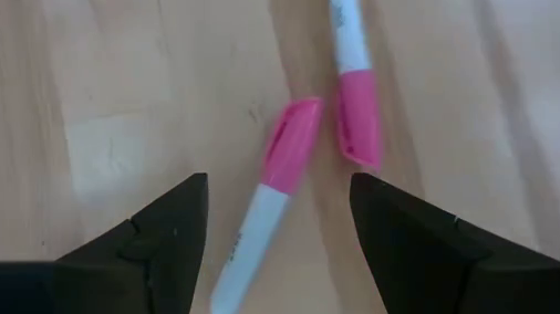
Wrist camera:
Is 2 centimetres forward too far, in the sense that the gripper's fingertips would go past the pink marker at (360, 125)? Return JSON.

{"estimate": false}

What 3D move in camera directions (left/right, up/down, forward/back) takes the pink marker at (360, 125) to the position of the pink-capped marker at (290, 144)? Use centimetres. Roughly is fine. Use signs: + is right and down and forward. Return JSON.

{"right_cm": -3, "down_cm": 1, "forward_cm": 0}

